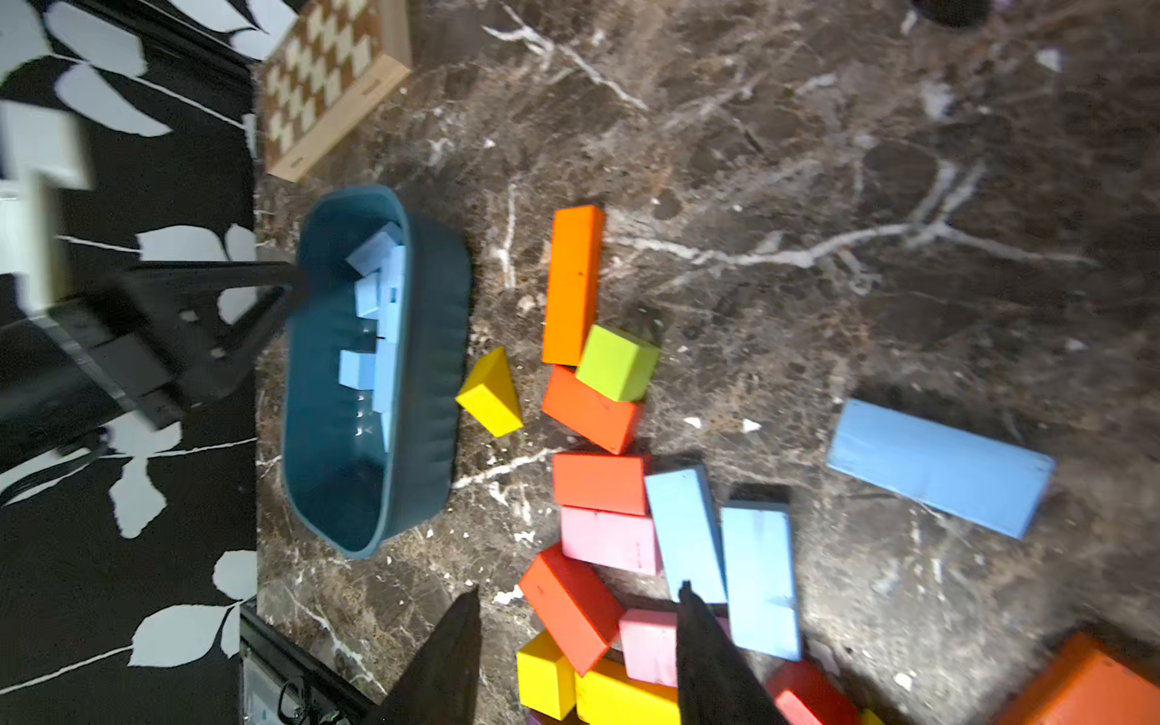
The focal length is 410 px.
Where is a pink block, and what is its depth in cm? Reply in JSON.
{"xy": [609, 539], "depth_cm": 22.9}
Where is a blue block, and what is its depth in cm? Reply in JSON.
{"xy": [973, 476], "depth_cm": 14.6}
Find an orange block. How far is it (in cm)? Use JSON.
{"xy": [577, 228], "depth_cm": 24.4}
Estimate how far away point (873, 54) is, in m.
0.176
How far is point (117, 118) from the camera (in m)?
0.502
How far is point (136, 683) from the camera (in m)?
0.495
